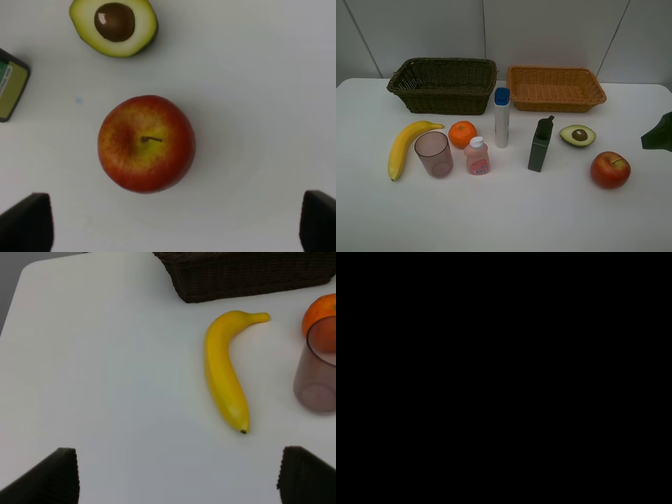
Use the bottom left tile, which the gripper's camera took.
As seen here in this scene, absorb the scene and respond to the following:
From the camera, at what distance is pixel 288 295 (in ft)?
1.651

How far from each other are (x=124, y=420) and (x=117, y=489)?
8.6cm

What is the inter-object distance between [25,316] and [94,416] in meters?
0.250

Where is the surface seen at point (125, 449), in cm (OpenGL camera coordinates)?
(-5.1, -8.9, -38.7)

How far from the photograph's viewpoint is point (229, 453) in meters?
0.369

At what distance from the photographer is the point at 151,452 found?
0.380m

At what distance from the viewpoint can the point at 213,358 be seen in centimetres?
41.3

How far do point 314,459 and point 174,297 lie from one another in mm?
467

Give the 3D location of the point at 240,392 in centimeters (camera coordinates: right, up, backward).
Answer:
(8.7, -1.9, -38.5)

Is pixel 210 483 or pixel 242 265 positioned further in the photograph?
pixel 242 265

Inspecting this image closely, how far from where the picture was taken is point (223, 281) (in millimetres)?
477

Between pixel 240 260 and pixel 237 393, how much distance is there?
193 millimetres

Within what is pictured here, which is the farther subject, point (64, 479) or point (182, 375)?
point (182, 375)

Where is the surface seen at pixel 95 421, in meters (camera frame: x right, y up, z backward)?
(-0.093, -0.058, -0.414)

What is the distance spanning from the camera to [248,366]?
0.436 m

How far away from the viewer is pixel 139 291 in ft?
1.816

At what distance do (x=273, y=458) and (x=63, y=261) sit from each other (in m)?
0.529

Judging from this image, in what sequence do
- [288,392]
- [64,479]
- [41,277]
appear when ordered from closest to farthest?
[64,479] < [288,392] < [41,277]

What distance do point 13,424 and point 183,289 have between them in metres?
0.305

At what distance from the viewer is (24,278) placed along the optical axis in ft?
2.017

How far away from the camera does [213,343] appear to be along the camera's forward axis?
0.429m

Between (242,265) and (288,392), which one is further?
(242,265)

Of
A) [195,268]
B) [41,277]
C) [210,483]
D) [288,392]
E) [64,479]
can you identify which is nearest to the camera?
[64,479]
